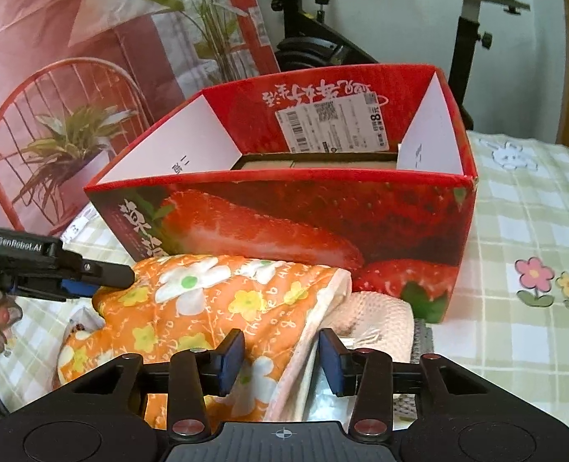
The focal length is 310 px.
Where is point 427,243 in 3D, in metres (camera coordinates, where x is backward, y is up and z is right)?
(-0.156, -0.005, 0.078)

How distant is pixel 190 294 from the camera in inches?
7.07

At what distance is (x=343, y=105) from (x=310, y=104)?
0.132ft

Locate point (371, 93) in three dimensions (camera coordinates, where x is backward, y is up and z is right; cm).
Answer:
(-31.8, 15.9, 9.7)

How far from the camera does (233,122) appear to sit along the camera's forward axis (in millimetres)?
412

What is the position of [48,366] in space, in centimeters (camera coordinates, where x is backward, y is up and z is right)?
(-26.5, -15.4, -28.7)

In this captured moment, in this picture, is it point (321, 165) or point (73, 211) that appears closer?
point (321, 165)

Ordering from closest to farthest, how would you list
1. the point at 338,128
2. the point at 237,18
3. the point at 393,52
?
1. the point at 338,128
2. the point at 237,18
3. the point at 393,52

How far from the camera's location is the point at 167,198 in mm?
209

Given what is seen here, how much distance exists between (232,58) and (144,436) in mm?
977

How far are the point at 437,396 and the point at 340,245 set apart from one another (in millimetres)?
127

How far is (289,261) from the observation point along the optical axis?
0.21 metres

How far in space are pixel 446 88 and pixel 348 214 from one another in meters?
0.17

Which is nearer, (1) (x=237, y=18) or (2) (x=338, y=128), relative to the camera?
(2) (x=338, y=128)

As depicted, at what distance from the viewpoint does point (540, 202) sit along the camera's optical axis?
26.2cm

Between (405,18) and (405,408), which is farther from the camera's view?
(405,18)

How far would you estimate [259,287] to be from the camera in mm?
181

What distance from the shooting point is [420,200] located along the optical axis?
140 millimetres

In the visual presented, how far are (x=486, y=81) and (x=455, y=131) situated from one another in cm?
113.3

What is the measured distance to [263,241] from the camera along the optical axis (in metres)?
0.20

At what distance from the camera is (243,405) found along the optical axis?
0.13 metres

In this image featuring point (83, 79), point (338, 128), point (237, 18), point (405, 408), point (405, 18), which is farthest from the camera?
point (405, 18)

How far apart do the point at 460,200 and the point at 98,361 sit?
228 mm
